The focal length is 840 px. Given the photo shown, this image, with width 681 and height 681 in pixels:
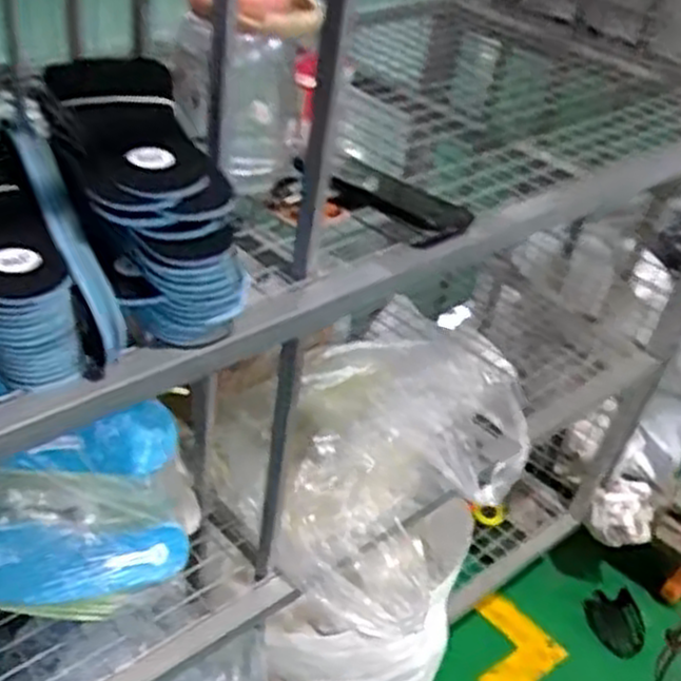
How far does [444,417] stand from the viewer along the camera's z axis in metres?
0.959

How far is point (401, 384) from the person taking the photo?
0.947 m

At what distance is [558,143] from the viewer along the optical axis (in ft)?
3.195

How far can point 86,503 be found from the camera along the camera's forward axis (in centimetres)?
70.7

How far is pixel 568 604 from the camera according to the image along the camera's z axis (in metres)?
1.596

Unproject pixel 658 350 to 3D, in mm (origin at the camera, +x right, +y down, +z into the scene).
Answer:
(477, 18, 1324)

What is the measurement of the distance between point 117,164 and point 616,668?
1.397 m

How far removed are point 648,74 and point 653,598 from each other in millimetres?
916

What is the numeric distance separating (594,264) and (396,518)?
2.246 ft

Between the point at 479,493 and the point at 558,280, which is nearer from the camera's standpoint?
the point at 479,493

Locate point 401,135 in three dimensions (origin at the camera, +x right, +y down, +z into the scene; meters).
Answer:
(0.064, -0.221, 0.948)

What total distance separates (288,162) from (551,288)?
2.590ft

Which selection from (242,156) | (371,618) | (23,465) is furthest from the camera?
(371,618)

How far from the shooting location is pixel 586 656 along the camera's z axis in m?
1.566

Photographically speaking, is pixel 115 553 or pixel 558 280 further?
pixel 558 280

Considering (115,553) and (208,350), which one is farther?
(115,553)

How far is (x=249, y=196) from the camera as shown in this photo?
759 mm

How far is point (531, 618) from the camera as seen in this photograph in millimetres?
1554

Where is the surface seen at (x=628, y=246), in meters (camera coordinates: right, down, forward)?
(0.456, -0.147, 1.407)

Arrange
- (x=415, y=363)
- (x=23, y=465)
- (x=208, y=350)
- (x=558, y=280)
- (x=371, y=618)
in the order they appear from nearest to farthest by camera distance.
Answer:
(x=208, y=350), (x=23, y=465), (x=371, y=618), (x=415, y=363), (x=558, y=280)

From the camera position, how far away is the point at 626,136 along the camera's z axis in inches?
39.60

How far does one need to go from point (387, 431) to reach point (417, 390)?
0.061m

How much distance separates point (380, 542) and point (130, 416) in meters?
0.325
